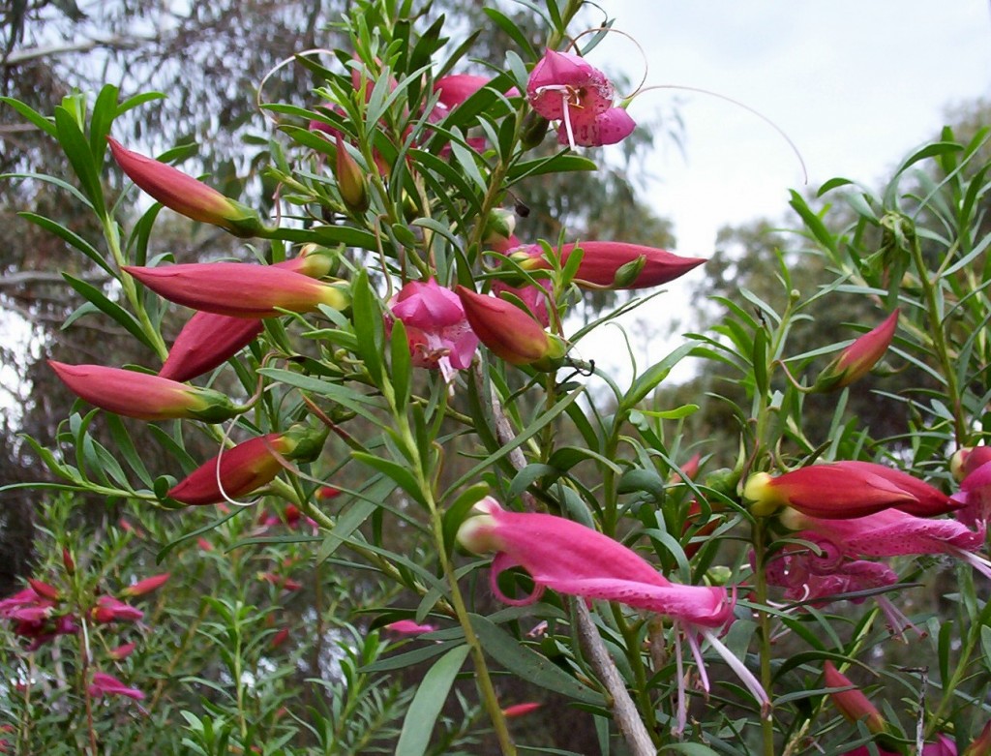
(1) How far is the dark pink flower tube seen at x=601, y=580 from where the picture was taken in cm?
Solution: 14.9 cm.
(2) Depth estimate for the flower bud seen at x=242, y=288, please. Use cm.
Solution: 16.5 cm.
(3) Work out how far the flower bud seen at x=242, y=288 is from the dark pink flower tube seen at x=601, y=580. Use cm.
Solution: 5.6 cm.
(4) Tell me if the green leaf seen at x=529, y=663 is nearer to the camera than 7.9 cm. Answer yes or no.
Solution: No.
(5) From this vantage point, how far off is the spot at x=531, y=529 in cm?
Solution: 15.6 cm.
